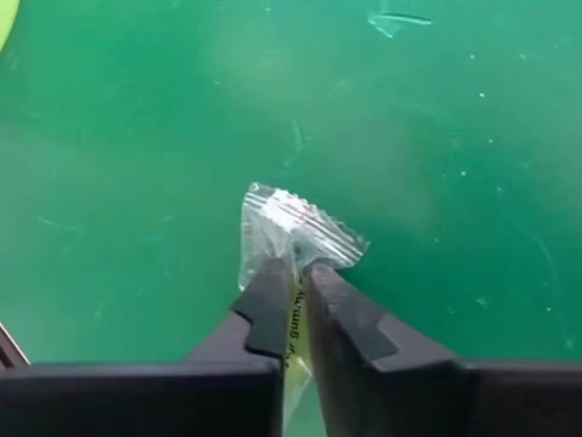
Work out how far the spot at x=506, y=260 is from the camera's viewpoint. 7.9 centimetres.
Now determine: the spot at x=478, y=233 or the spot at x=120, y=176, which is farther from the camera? The spot at x=120, y=176.
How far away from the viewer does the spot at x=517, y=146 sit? 7.7 centimetres.
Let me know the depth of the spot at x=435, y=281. 8.5 centimetres.
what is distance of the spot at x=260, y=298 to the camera 8.0 centimetres.
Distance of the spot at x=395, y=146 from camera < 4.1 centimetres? No.
